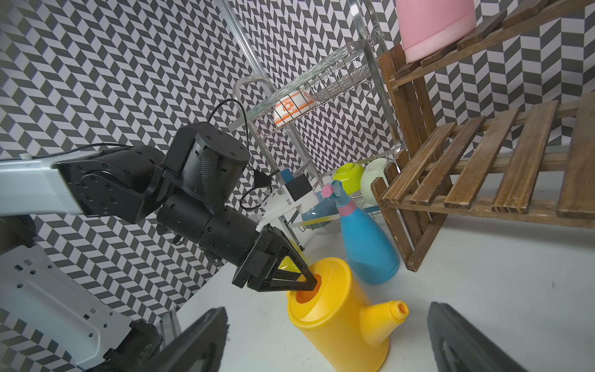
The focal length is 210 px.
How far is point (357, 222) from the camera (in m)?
0.34
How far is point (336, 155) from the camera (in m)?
0.85
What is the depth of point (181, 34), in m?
0.68
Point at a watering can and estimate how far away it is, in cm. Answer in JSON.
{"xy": [347, 325], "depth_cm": 22.9}
